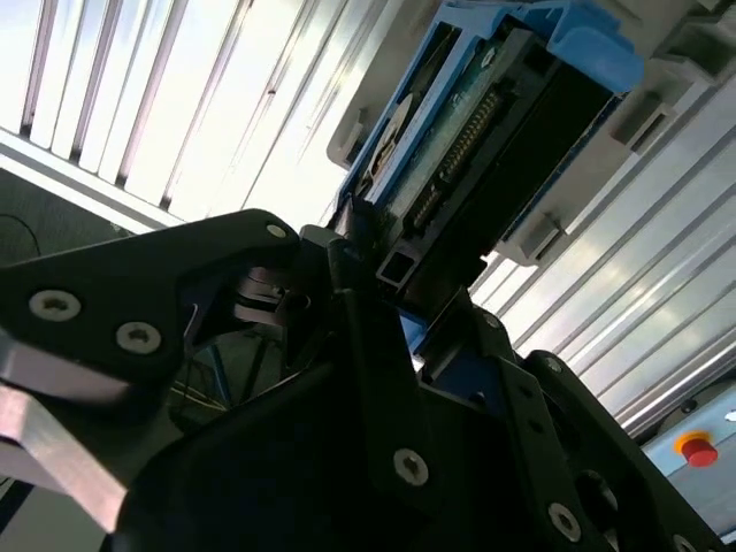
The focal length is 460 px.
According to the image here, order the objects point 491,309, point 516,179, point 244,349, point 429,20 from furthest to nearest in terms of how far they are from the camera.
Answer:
point 244,349, point 491,309, point 429,20, point 516,179

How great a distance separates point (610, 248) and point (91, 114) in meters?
0.452

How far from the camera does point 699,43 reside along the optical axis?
0.953 ft

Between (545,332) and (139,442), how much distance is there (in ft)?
1.457

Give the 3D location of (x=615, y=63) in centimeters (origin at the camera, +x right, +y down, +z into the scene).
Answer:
(5.1, -4.3, 9.2)

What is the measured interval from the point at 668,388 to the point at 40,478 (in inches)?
22.24

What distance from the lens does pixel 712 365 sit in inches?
18.30

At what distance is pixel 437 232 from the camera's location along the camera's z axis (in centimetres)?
12.0

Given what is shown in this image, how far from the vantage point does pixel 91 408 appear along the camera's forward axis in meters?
0.066

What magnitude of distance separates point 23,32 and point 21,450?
1.258 ft

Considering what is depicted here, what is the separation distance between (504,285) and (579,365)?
0.133m

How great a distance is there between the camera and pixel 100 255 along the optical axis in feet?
0.264

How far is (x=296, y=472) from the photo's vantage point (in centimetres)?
6.7

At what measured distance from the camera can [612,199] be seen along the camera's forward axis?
1.243ft

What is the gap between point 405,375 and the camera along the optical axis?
0.278 feet

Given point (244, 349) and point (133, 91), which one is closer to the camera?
point (133, 91)

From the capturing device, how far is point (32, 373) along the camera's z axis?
0.063 meters

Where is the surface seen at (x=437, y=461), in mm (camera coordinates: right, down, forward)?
(11, 29, 70)

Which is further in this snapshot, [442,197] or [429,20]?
[429,20]

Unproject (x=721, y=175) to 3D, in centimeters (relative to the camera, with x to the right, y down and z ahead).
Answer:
(28.8, -7.9, 36.5)

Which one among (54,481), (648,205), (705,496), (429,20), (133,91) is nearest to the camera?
(54,481)

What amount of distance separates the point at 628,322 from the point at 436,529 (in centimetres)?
44.9

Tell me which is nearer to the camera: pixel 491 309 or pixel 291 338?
pixel 291 338
